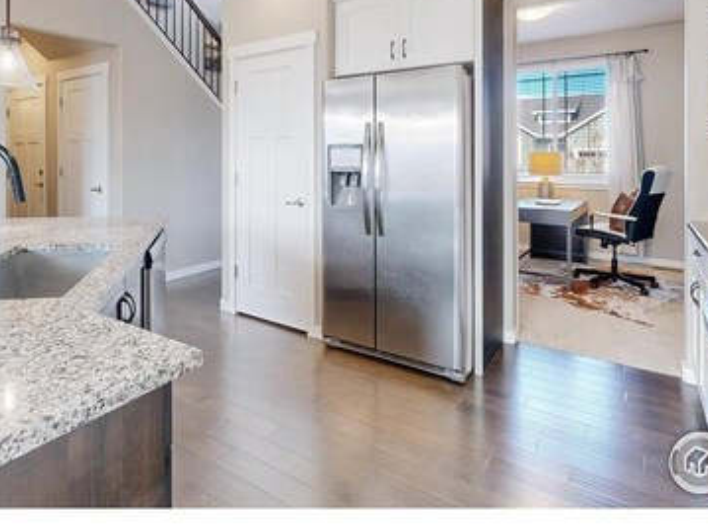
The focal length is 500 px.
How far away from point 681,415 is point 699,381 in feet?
0.59

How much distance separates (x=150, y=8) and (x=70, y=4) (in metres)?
1.38

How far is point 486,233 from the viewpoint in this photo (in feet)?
10.3

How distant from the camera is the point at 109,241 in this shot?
1.92m

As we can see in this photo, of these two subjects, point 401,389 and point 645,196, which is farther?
point 645,196

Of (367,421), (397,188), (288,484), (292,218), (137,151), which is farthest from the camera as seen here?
(137,151)

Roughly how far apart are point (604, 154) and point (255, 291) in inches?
201

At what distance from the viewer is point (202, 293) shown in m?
4.61

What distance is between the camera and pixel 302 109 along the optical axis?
3.44 m

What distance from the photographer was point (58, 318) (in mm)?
942

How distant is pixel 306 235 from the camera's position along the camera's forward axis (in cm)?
356

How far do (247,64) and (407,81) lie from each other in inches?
58.6

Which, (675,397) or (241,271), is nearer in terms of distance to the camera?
(675,397)

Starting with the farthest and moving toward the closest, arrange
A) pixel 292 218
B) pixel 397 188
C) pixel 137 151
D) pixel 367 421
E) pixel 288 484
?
pixel 137 151 > pixel 292 218 > pixel 397 188 > pixel 367 421 > pixel 288 484

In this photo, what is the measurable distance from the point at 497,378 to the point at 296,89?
228 centimetres

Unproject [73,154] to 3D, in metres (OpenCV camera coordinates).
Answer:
(-2.92, -1.15, 4.67)

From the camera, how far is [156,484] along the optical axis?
91 cm

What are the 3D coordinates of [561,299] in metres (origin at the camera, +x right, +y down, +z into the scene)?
(1.77, 0.25, 4.77)

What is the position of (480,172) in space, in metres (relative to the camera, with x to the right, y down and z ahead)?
(0.71, -0.56, 3.00)

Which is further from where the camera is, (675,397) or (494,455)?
(675,397)

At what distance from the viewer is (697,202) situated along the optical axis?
9.66 ft

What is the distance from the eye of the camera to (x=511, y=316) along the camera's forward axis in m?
3.69

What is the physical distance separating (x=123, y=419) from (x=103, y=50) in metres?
4.61
